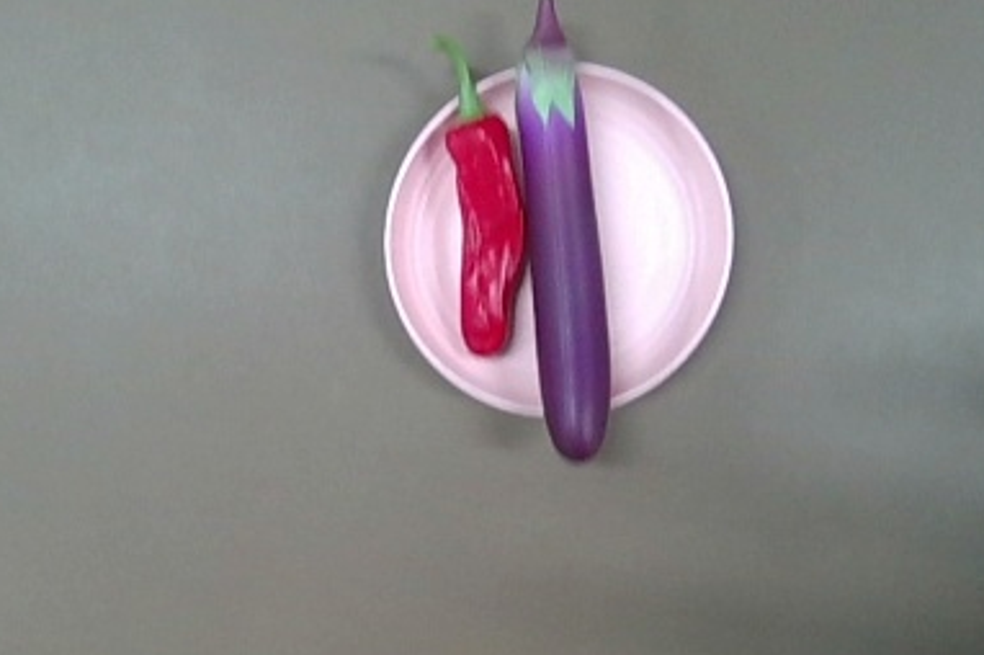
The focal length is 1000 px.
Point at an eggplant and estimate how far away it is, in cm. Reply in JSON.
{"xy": [562, 225], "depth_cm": 53.8}
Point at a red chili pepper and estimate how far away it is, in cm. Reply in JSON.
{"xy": [482, 148], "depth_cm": 54.7}
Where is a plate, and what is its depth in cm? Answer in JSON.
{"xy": [660, 184], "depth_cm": 58.0}
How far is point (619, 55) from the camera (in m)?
0.581
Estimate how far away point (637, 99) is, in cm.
56.2
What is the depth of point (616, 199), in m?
0.584
